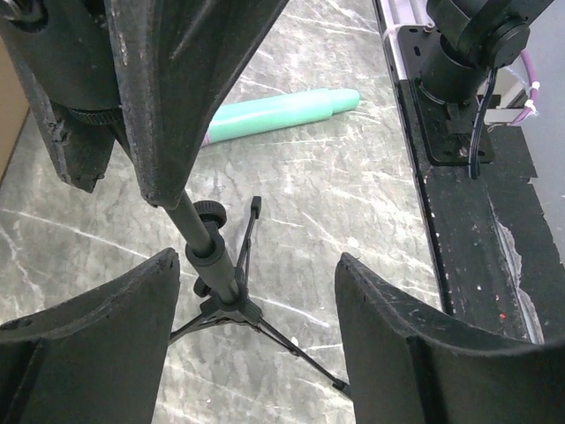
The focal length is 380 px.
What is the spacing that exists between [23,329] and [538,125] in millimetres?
507

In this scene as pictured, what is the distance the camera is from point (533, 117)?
43.6 centimetres

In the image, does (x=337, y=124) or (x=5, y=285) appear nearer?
(x=5, y=285)

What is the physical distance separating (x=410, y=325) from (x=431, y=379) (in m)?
0.019

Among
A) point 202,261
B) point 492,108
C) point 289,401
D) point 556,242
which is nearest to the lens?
point 202,261

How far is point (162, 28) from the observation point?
0.255 ft

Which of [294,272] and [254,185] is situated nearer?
[294,272]

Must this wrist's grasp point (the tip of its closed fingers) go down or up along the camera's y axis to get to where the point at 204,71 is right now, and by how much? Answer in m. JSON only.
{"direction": "up", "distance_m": 0.053}

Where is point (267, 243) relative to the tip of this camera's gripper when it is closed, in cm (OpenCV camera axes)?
(-0.4, 1.1, 20.6)

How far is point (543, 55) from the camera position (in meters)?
0.478

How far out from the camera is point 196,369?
0.306 m

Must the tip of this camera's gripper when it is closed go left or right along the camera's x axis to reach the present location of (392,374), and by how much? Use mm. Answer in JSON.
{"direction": "right", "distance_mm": 33}

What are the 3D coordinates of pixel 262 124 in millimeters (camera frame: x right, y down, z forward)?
(-21, -89, 389)

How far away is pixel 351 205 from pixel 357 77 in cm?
16.9

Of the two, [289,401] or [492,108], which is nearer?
[289,401]

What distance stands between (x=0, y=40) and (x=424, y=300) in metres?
0.447

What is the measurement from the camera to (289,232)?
0.361 meters

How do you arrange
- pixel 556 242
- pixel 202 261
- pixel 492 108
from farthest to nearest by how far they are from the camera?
pixel 492 108
pixel 556 242
pixel 202 261

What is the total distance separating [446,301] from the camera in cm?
34.6

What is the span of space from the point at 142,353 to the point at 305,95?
0.337 metres

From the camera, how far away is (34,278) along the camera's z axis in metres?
0.327

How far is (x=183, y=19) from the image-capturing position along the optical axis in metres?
0.083

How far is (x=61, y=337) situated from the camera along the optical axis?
0.066m

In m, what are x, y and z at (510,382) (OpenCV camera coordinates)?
(0.028, 0.021, 0.047)

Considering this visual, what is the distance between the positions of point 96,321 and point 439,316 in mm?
75

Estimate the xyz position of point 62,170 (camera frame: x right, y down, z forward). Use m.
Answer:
(-0.057, -0.011, 0.097)

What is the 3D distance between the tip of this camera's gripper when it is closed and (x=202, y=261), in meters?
0.037
